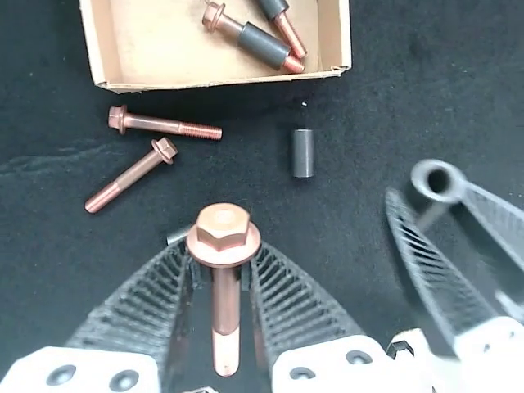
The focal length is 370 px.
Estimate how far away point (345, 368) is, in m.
0.073
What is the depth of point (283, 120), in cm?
26.3
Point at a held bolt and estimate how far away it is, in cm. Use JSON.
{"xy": [220, 310], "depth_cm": 12.9}
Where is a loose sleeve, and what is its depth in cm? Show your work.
Position in the image: (303, 153)
Endpoints: (302, 128), (302, 178)
Span in pixels = 178 − 128 = 50 px
Physical span ≈ 3.4 cm
Depth = focal length × physical span ÷ span in pixels = 370 × 3.4 ÷ 50 = 25.2 cm
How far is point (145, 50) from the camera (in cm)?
23.5
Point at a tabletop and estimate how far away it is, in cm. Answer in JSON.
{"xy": [425, 74], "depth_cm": 26.8}
